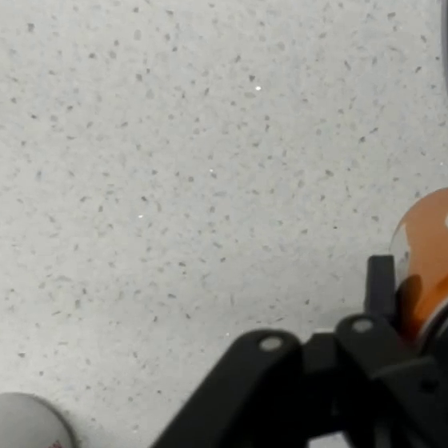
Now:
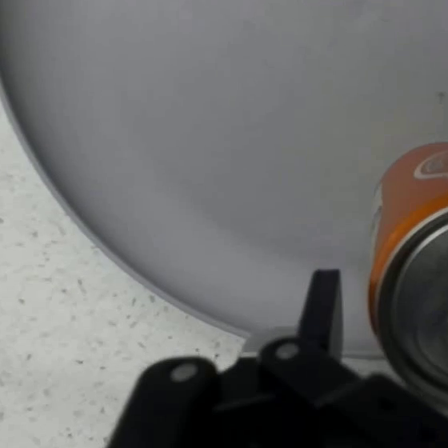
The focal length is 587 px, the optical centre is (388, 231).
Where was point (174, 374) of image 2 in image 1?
on the gripper
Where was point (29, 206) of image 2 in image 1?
out of view
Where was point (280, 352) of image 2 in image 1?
on the gripper
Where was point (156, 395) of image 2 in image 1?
on the gripper
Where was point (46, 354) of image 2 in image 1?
out of view
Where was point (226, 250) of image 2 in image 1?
out of view
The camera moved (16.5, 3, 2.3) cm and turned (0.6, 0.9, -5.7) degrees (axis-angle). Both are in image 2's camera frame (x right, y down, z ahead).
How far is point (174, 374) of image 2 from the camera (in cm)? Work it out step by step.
Match in image 1: it moves with the camera, so can't triangulate
Depth by eye ≈ 10.6 cm
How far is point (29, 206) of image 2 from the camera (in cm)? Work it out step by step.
Match in image 1: out of view, so can't triangulate
Depth by eye ≈ 23.4 cm
